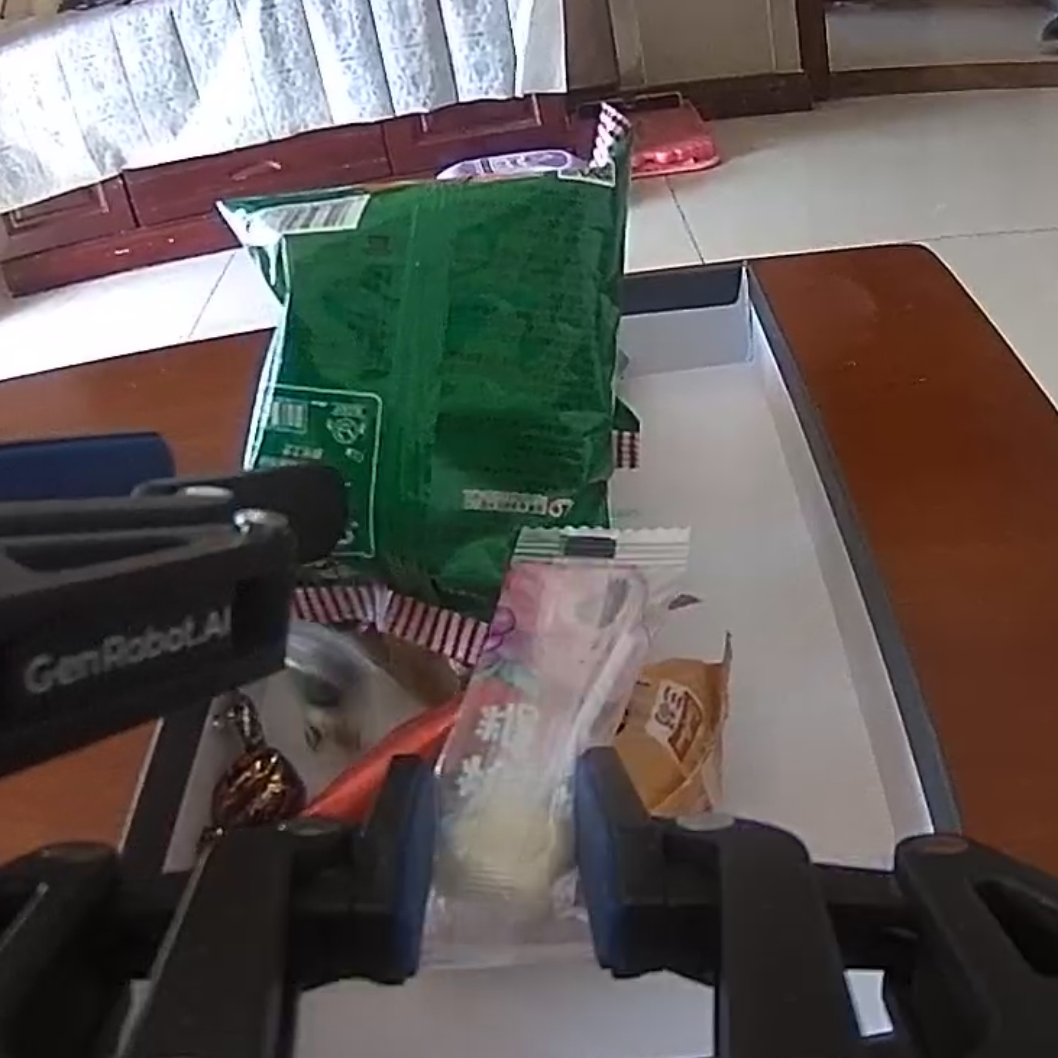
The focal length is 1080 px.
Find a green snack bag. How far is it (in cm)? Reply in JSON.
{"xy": [442, 355], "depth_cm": 24.2}
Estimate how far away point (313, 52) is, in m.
1.716
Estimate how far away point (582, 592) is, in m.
0.154
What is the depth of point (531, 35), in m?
1.694
